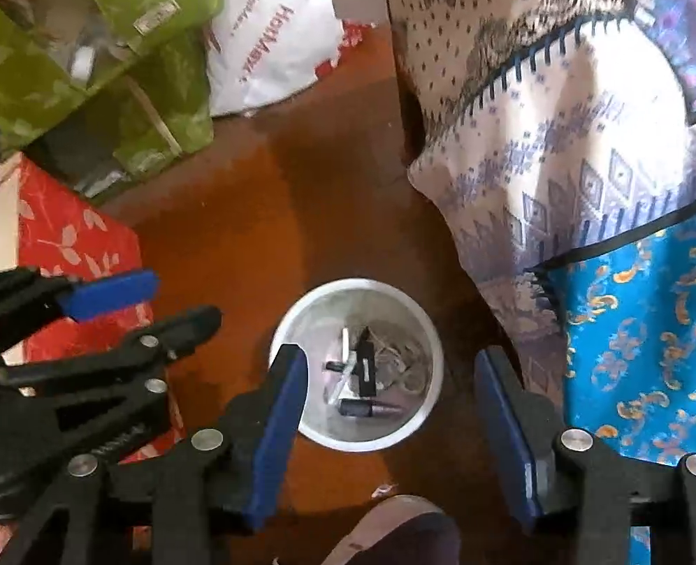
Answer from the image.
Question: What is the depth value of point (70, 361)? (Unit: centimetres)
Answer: 12.3 centimetres

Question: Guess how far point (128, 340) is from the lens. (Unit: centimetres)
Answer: 14.8 centimetres

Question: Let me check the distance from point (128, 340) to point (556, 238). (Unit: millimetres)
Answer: 216 millimetres

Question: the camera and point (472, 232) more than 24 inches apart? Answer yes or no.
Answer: no

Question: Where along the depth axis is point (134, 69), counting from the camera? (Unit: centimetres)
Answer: 56.8 centimetres

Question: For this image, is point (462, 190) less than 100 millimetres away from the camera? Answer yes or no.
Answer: no

